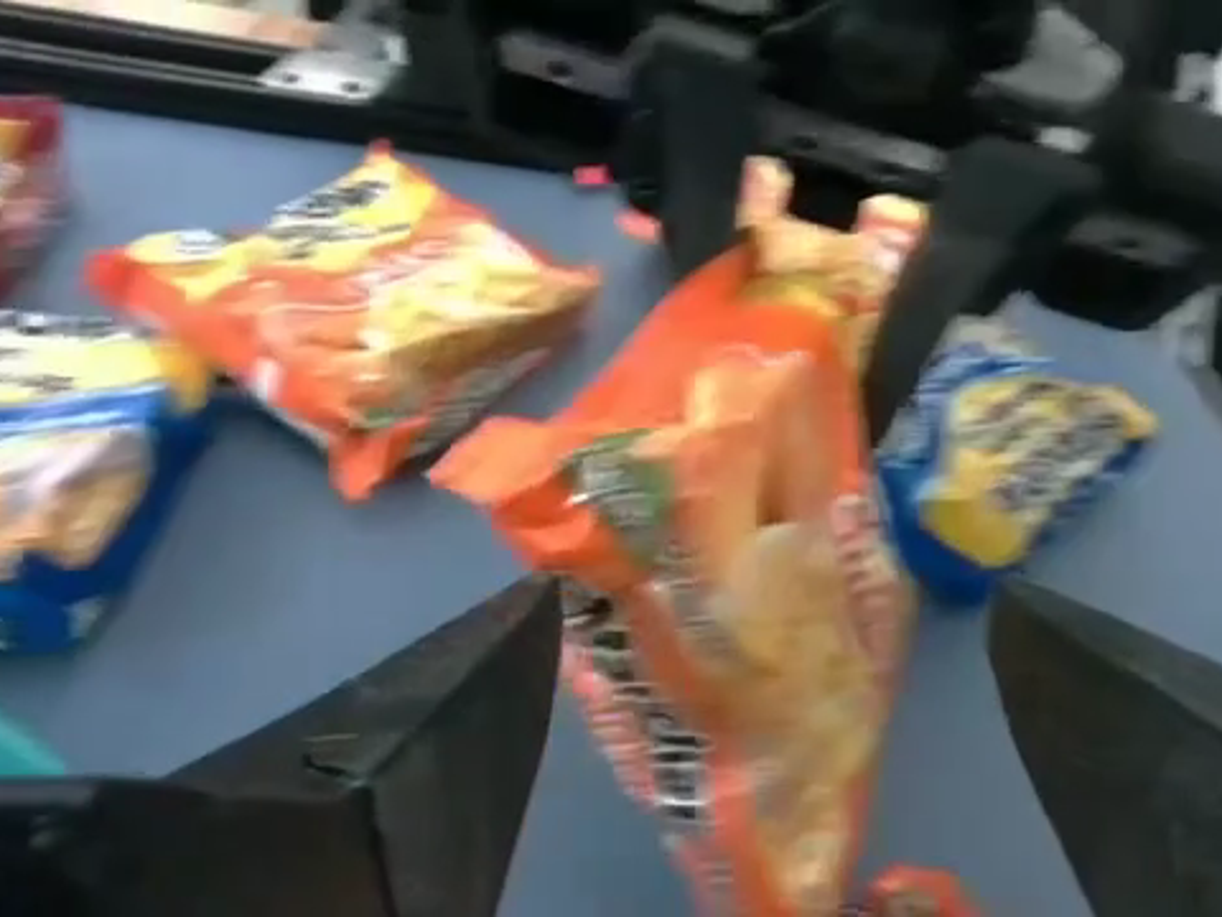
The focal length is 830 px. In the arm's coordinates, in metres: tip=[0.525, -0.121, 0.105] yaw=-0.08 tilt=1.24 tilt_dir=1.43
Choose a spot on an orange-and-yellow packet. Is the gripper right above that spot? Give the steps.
Orange-and-yellow packet: at (681, 495)
Where the gripper would land: (771, 630)
Gap right in the picture ≈ -0.014 m
Gap up in the picture ≈ 0.004 m
Picture right, in the arm's axes = (cos(yaw), sin(yaw)) = (cos(-0.08), sin(-0.08)) = (0.997, -0.080)
Picture up, in the arm's axes = (-sin(yaw), cos(yaw)) = (0.080, 0.997)
Move = gap right × picture right + gap up × picture up = -0.014 × (0.997, -0.080) + 0.004 × (0.080, 0.997) = (-0.014, 0.005) m
New position = tip + move = (0.525, -0.121) + (-0.014, 0.005) = (0.511, -0.116) m
Distance to move = √((-0.014)² + 0.005²) = 0.015 m
Lined up (within 0.02 m)? 0.015 < 0.02, so yes
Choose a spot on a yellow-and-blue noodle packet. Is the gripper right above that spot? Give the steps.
Yellow-and-blue noodle packet: at (1009, 444)
Where the gripper would land: (771, 630)
Gap right in the picture ≈ 0.102 m
Gap up in the picture ≈ 0.139 m
Picture right, in the arm's axes = (cos(yaw), sin(yaw)) = (cos(-0.08), sin(-0.08)) = (0.997, -0.080)
Picture up, in the arm's axes = (-sin(yaw), cos(yaw)) = (0.080, 0.997)
Move = gap right × picture right + gap up × picture up = 0.102 × (0.997, -0.080) + 0.139 × (0.080, 0.997) = (0.113, 0.130) m
New position = tip + move = (0.525, -0.121) + (0.113, 0.130) = (0.638, 0.009) m
Distance to move = √(0.113² + 0.130²) = 0.172 m
Lined up (within 0.02 m)? 0.172 ≥ 0.02, so no
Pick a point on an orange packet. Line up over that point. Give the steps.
Orange packet: at (380, 309)
Where the gripper would land: (771, 630)
Gap right in the picture ≈ -0.102 m
Gap up in the picture ≈ 0.158 m
Picture right, in the arm's axes = (cos(yaw), sin(yaw)) = (cos(-0.08), sin(-0.08)) = (0.997, -0.080)
Picture up, in the arm's axes = (-sin(yaw), cos(yaw)) = (0.080, 0.997)
Move = gap right × picture right + gap up × picture up = -0.102 × (0.997, -0.080) + 0.158 × (0.080, 0.997) = (-0.089, 0.166) m
New position = tip + move = (0.525, -0.121) + (-0.089, 0.166) = (0.436, 0.045) m
Distance to move = √((-0.089)² + 0.166²) = 0.188 m
Already lined up (within 0.02 m)? 0.188 ≥ 0.02, so no
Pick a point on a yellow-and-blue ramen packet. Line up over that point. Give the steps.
Yellow-and-blue ramen packet: at (42, 406)
Where the gripper would land: (771, 630)
Gap right in the picture ≈ -0.173 m
Gap up in the picture ≈ 0.102 m
Picture right, in the arm's axes = (cos(yaw), sin(yaw)) = (cos(-0.08), sin(-0.08)) = (0.997, -0.080)
Picture up, in the arm's axes = (-sin(yaw), cos(yaw)) = (0.080, 0.997)
Move = gap right × picture right + gap up × picture up = -0.173 × (0.997, -0.080) + 0.102 × (0.080, 0.997) = (-0.164, 0.116) m
New position = tip + move = (0.525, -0.121) + (-0.164, 0.116) = (0.361, -0.005) m
Distance to move = √((-0.164)² + 0.116²) = 0.201 m
Already lined up (within 0.02 m)? 0.201 ≥ 0.02, so no
